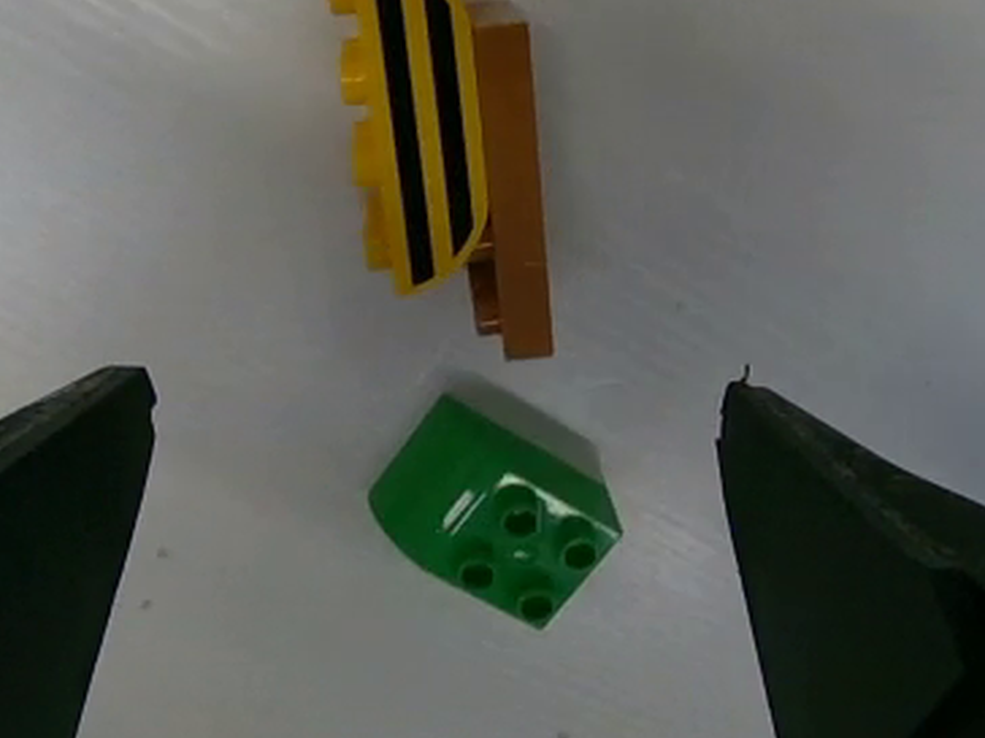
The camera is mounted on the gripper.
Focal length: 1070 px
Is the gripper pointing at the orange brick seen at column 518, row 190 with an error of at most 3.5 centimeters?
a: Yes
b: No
a

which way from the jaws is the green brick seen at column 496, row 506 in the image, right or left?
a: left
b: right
b

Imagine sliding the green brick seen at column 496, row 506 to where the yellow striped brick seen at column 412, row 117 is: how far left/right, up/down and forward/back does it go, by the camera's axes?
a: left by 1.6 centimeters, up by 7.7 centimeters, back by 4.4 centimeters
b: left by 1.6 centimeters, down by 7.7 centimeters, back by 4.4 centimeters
a

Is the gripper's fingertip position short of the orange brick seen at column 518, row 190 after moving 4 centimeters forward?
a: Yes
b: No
a

